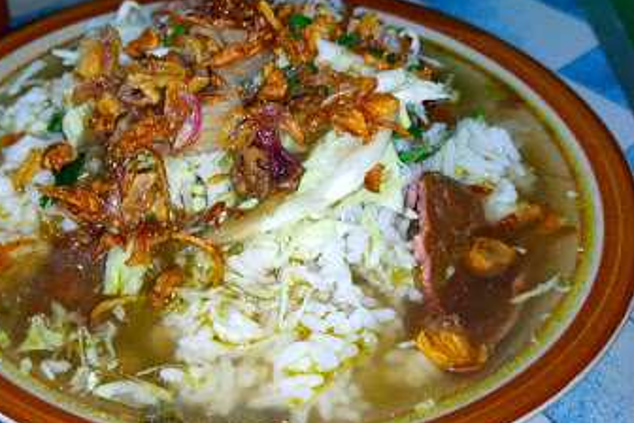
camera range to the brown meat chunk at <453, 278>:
12 inches
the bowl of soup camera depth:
12 inches
